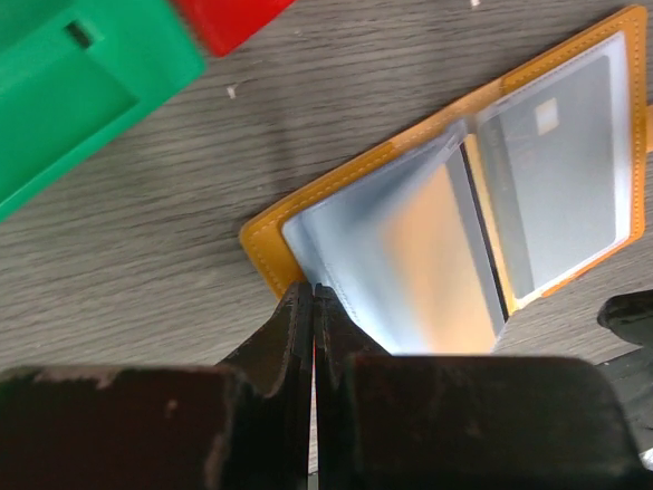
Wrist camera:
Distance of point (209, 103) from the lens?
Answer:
12.0 centimeters.
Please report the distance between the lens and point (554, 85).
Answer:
14.9 centimeters.
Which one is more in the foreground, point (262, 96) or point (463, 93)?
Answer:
Point (262, 96).
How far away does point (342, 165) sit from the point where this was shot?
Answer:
14.1 centimeters.
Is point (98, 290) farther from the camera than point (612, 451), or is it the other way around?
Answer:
Point (98, 290).
